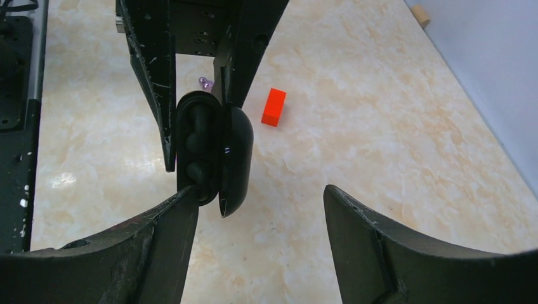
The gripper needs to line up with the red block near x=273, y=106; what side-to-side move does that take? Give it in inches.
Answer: 0.4 right
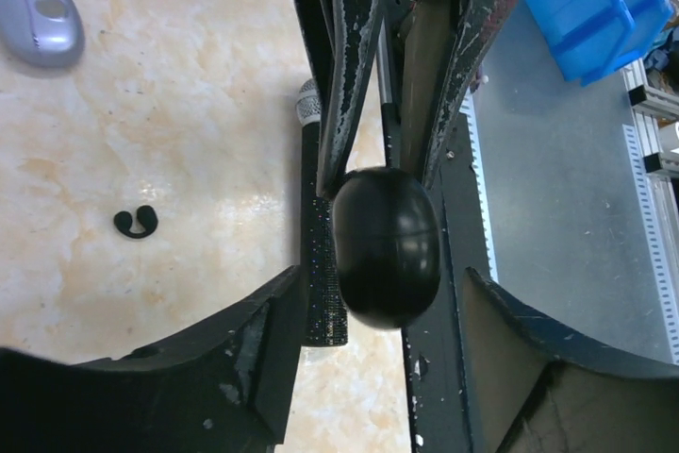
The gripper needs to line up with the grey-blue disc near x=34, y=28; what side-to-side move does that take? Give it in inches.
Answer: 9.0 left
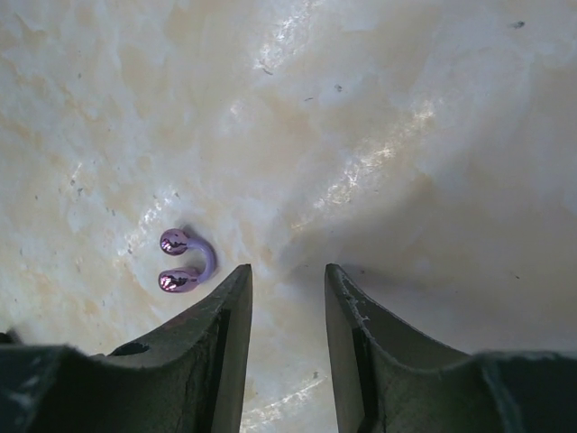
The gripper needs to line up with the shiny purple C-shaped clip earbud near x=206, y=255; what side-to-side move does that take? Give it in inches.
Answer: 1.5 left
